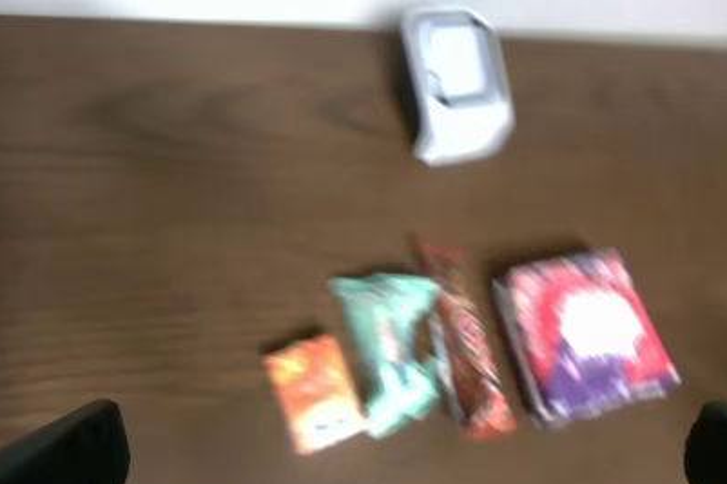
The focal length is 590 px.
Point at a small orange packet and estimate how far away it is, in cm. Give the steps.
Pixel: (305, 367)
Endpoints: (298, 344), (333, 443)
Span in pixels = √((333 − 298)² + (443 − 344)²) = 105 px
True span ≈ 7.6 cm
Distance = focal length × true span ÷ span in pixels = 590 × 7.6 ÷ 105 = 42.7 cm
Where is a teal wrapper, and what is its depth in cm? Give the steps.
Pixel: (387, 300)
Endpoints: (381, 274), (419, 418)
Span in pixels = √((419 − 381)² + (418 − 274)²) = 149 px
True span ≈ 11.5 cm
Distance = focal length × true span ÷ span in pixels = 590 × 11.5 ÷ 149 = 45.5 cm
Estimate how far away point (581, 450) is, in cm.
51.1
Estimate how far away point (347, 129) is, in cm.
56.7
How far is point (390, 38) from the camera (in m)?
0.634
